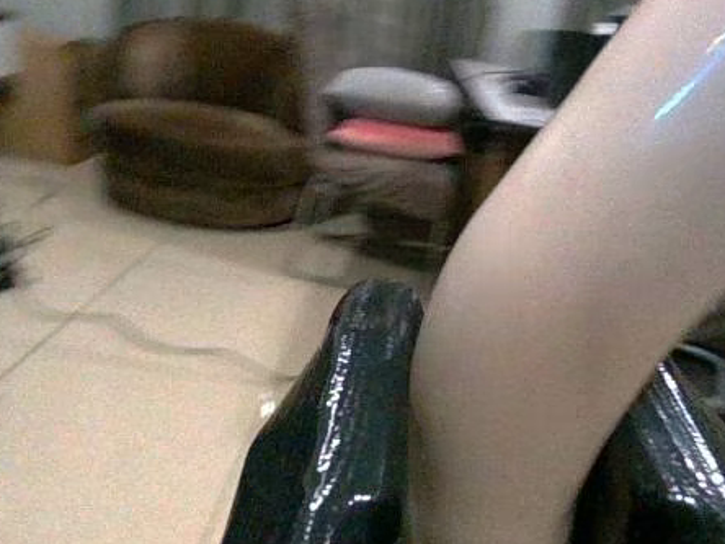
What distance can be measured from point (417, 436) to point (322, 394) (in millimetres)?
12

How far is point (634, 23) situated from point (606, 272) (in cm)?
2.5

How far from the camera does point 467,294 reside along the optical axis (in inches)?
2.49

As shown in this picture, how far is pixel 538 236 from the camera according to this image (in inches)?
2.33

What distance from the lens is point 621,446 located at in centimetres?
6.1

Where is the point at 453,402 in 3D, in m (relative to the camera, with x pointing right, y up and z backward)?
(0.009, -0.013, -0.065)

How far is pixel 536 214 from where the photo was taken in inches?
2.36

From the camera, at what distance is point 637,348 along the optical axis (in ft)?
0.193

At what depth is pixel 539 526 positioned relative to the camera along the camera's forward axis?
67 mm

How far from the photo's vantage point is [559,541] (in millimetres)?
69

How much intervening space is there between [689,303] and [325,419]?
3.5 centimetres

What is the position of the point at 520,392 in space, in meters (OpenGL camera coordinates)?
(0.015, -0.011, -0.061)

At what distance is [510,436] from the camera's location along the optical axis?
63 mm

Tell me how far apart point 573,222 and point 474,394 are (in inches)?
0.74

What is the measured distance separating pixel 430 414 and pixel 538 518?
1.5 cm

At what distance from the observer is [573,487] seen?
6.5 cm

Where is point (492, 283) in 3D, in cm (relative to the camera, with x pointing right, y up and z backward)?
(1.2, -0.1, -6.1)
